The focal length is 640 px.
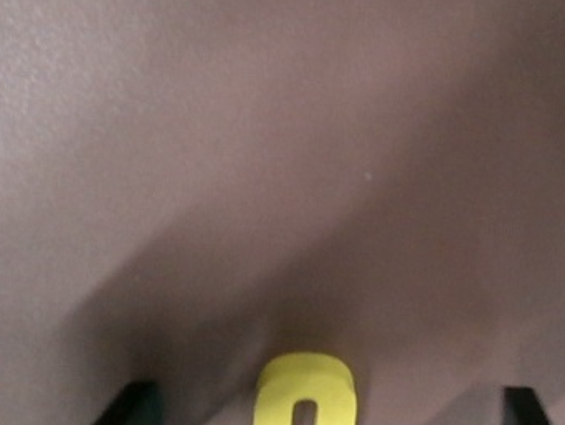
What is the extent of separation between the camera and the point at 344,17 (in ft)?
0.41

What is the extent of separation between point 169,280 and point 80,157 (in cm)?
3.2

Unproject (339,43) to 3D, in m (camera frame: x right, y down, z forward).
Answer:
(0.012, -0.034, 0.127)

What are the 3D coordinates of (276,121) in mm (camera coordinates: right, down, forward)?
(-1, -19, 133)

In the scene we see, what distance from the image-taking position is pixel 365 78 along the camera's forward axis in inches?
5.07

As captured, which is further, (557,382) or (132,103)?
(557,382)

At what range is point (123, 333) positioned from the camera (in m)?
0.15

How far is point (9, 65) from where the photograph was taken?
0.13 m

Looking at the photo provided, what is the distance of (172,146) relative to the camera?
13.5 cm

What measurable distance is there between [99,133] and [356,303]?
0.217ft

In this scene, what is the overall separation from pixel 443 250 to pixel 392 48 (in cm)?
4.7

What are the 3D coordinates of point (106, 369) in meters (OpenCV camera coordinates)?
(-0.039, 0.035, 0.155)

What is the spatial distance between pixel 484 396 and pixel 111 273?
3.66 inches

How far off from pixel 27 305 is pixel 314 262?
6.3 cm

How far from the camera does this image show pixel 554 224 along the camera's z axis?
0.455 ft

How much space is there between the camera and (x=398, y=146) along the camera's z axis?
0.439ft

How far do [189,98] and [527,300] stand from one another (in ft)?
0.29

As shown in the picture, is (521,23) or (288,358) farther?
(288,358)

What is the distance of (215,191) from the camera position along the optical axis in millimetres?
139

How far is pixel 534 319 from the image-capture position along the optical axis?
14.8 cm

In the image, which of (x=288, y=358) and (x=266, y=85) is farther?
(x=288, y=358)
